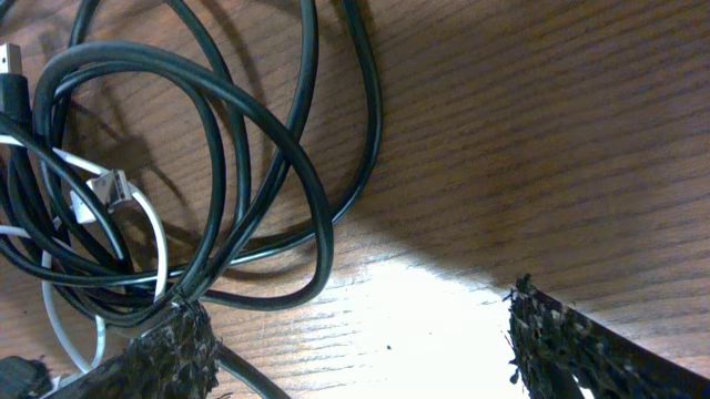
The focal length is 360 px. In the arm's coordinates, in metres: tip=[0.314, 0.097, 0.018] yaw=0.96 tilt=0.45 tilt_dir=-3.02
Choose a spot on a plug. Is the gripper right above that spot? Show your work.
Plug: at (16, 111)
Where the gripper would land: (378, 291)
Gap right in the image: about -0.132 m
Gap up in the image: about 0.063 m
Image right, in the arm's axes = (cos(yaw), sin(yaw)) = (cos(0.96), sin(0.96)) = (0.574, 0.819)
Image up, in the arm's axes = (-sin(yaw), cos(yaw)) = (-0.819, 0.574)
Move = gap right * image right + gap up * image up = -0.132 * (0.574, 0.819) + 0.063 * (-0.819, 0.574) = (-0.127, -0.072) m
Goal = tip + move = (0.314, 0.097) + (-0.127, -0.072) = (0.187, 0.025) m
Distance to move = sqrt((-0.127)^2 + (-0.072)^2) = 0.146 m
Lined up (within 0.02 m)? 0.146 >= 0.02, so no
